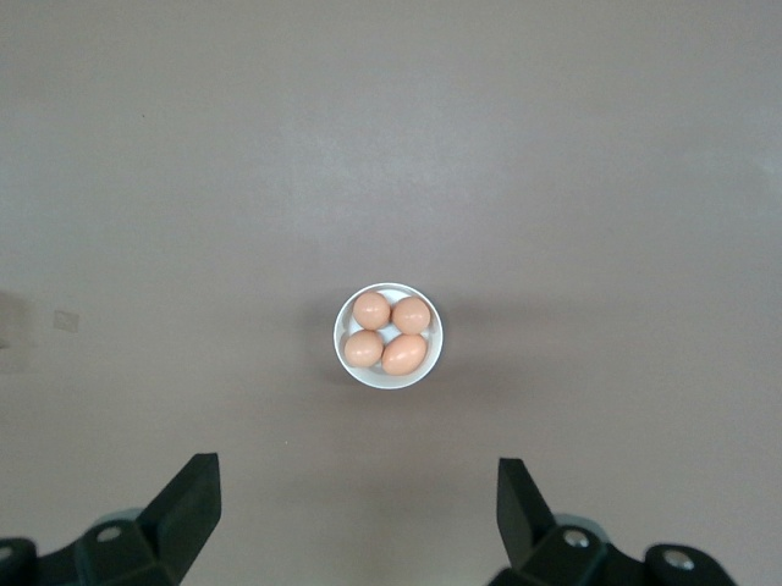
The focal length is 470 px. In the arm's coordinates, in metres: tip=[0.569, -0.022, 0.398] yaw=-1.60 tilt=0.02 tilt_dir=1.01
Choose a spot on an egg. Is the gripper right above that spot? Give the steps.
Egg: pixel (403, 354)
Spot straight below the gripper: (385, 315)
Error right in the picture: about 0.020 m
Error up in the picture: about -0.043 m
Picture right, in the arm's axes = (cos(yaw), sin(yaw)) = (cos(-1.60), sin(-1.60)) = (-0.029, -1.000)
Picture up, in the arm's axes = (-sin(yaw), cos(yaw)) = (1.000, -0.029)
Move = error right * picture right + error up * picture up = 0.020 * (-0.029, -1.000) + (-0.043) * (1.000, -0.029) = (-0.044, -0.019) m
New position = tip + move = (0.569, -0.022) + (-0.044, -0.019) = (0.525, -0.041) m
Length of the move = sqrt((-0.044)^2 + (-0.019)^2) = 0.048 m
Lined up (within 0.02 m)? 0.048 >= 0.02, so no
